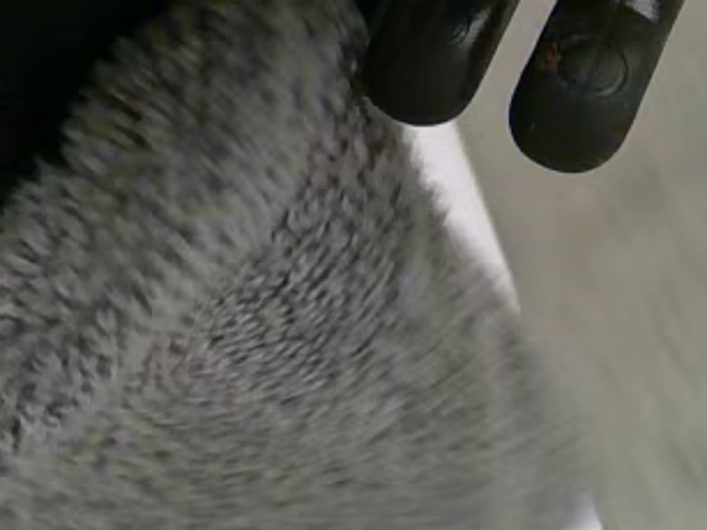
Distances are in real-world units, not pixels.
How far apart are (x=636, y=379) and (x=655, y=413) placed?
0.080 feet

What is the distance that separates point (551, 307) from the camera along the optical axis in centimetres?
66.9

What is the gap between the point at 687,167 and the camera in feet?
2.071

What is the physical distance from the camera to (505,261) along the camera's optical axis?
0.679 metres

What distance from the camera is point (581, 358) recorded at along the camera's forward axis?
0.656m

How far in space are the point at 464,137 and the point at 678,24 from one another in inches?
6.79

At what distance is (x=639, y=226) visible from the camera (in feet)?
2.113

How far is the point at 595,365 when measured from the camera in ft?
2.137

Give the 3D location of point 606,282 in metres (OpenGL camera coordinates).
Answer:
(0.175, -0.010, -0.652)

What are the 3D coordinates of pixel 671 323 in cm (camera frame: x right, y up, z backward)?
(21.1, -3.7, -62.9)

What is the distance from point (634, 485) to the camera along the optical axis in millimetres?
634

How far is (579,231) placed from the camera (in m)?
0.663

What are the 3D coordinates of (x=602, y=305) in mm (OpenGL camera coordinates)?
(172, -26, -653)

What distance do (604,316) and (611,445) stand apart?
86 millimetres

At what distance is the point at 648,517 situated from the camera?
62.9 cm
